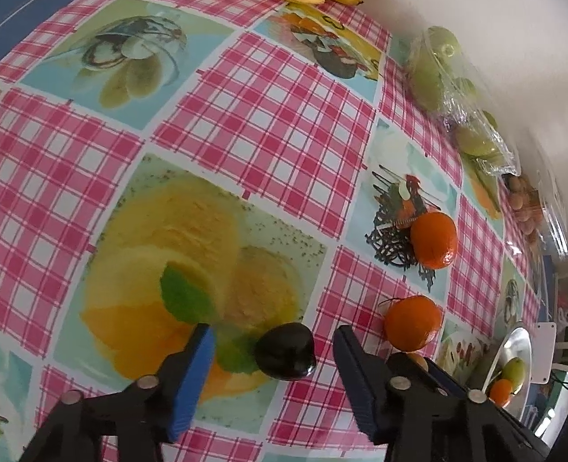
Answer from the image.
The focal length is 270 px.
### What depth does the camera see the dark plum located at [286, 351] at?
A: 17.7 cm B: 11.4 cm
B: 11.4 cm

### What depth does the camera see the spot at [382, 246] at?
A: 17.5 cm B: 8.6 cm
A: 17.5 cm

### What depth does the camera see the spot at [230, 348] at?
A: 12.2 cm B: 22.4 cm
A: 12.2 cm

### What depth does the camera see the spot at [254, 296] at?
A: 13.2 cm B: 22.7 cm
A: 13.2 cm

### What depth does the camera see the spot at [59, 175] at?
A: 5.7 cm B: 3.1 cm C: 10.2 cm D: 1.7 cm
C: 10.2 cm

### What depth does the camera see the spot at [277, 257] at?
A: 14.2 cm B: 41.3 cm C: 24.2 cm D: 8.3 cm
A: 14.2 cm

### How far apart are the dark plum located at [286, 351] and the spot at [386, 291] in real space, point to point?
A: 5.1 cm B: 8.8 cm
B: 8.8 cm

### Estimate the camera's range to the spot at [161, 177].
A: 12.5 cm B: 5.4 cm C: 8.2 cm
A: 12.5 cm

